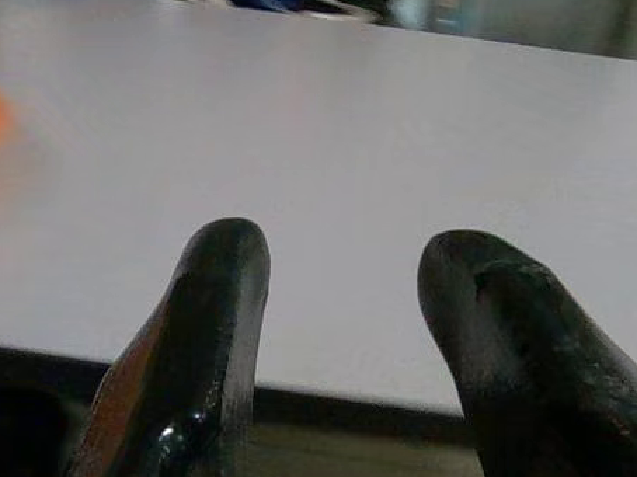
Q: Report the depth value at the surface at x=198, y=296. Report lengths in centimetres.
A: It's roughly 7.2 cm from the lens.
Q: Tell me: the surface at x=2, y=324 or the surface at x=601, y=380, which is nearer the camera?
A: The surface at x=601, y=380 is closer.
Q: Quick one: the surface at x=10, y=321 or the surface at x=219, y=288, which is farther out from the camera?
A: The farther one is the surface at x=10, y=321.
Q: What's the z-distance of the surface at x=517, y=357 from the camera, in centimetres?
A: Somewhere near 6.8 cm.
